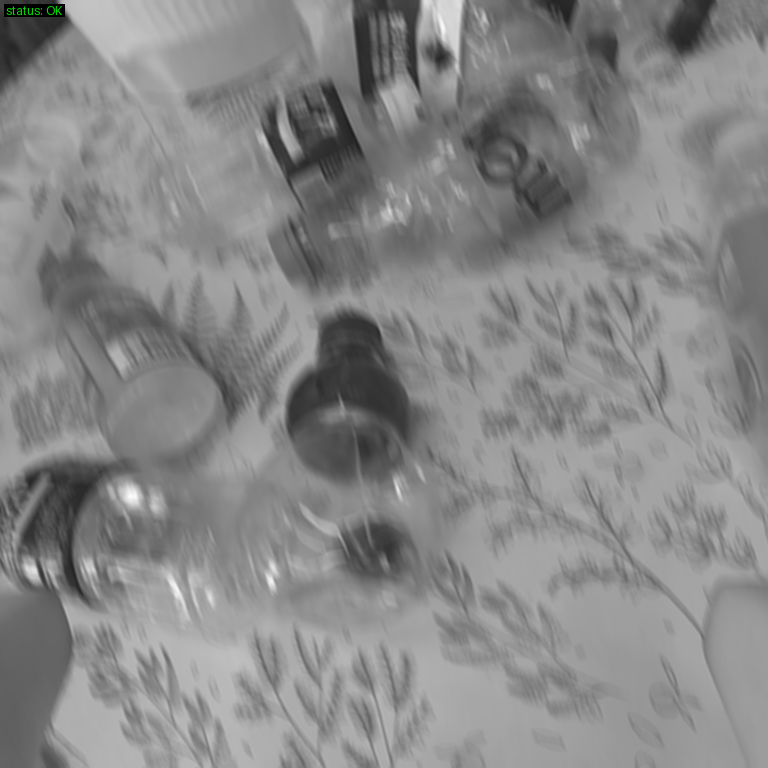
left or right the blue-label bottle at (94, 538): left
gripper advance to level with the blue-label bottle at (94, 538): 139 millimetres
